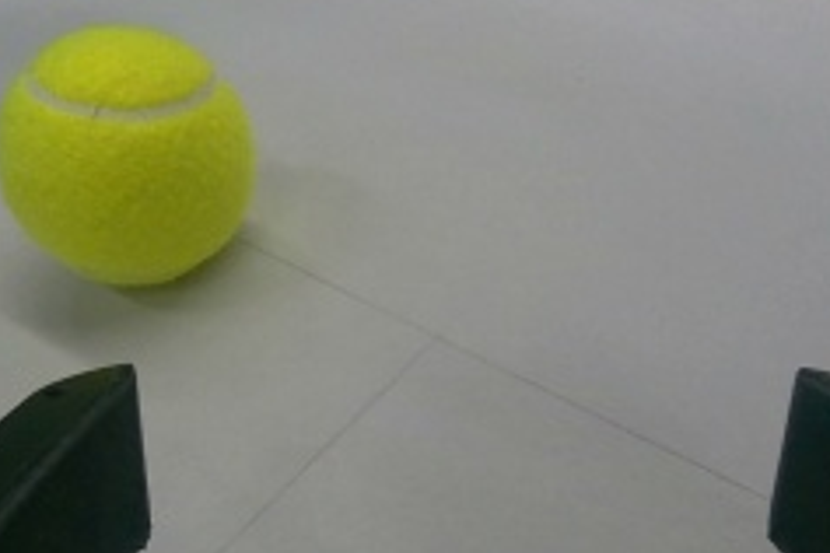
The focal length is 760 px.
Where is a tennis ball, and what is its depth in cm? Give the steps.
Location: (124, 124)
Endpoints: (124, 26), (124, 285)
Size in pixels = 285 - 26 = 259 px
Real size ≈ 6.4 cm
Distance = focal length × real size / size in pixels = 760 × 6.4 / 259 = 18.8 cm
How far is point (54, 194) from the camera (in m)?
0.18
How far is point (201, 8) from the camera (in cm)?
35.3
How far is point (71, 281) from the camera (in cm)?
22.6
